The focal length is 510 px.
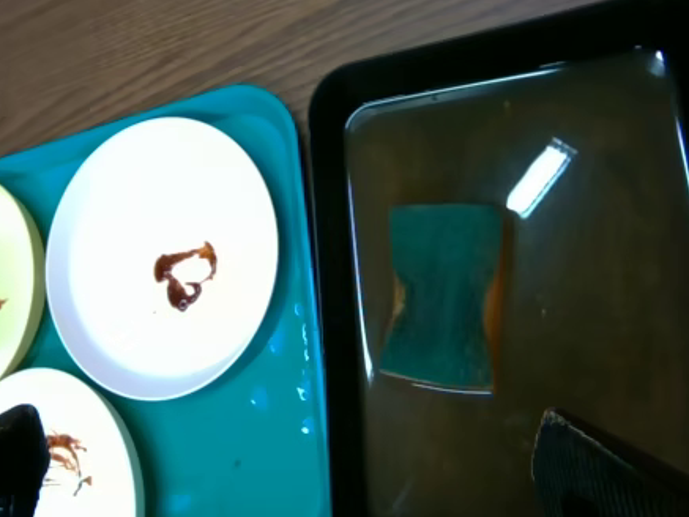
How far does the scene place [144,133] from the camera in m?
0.338

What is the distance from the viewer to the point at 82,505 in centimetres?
33.9

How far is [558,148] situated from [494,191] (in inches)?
1.49

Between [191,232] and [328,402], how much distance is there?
0.146 metres

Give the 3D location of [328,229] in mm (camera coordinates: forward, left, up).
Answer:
(292, 10, 17)

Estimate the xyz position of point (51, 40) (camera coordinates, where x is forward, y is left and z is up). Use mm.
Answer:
(408, 252, 188)

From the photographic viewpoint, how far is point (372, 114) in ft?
1.013

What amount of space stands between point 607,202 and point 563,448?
0.687 ft

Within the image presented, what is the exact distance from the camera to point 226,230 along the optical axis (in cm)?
32.7

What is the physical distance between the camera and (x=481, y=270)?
0.258 m

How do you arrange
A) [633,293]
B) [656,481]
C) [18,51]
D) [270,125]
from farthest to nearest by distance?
1. [18,51]
2. [270,125]
3. [633,293]
4. [656,481]

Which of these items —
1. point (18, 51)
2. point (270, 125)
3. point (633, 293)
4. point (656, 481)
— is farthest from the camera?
point (18, 51)

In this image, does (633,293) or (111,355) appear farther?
(111,355)

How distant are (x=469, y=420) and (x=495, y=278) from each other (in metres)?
0.077

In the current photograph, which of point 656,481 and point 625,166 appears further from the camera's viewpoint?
point 625,166

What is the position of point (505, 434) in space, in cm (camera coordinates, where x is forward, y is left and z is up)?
(27.1, -8.1, -8.9)

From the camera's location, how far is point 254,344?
31.7cm

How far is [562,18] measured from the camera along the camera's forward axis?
0.248m

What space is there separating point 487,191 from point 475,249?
4.5 cm

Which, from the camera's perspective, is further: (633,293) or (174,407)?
(174,407)

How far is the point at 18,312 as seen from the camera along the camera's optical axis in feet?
1.238

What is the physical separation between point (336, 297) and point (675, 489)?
226 mm

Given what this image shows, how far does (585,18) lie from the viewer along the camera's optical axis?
0.815ft
